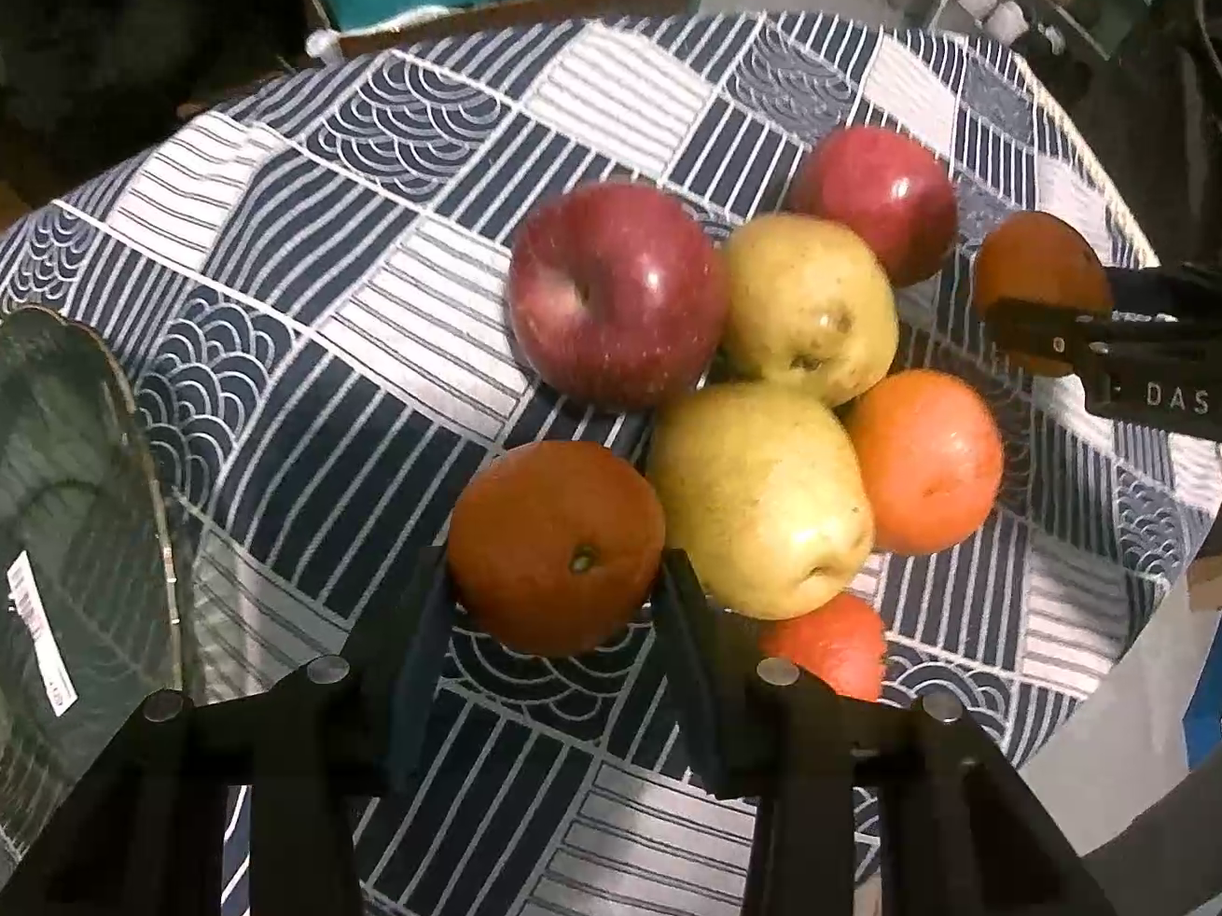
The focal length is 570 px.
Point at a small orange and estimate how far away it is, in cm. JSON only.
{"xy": [560, 527], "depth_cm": 10.2}
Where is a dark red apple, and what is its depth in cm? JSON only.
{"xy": [617, 291], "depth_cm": 15.0}
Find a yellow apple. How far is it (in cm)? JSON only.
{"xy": [751, 468], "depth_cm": 13.4}
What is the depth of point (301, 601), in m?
0.151
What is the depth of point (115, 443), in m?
0.183
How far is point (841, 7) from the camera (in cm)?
95.6
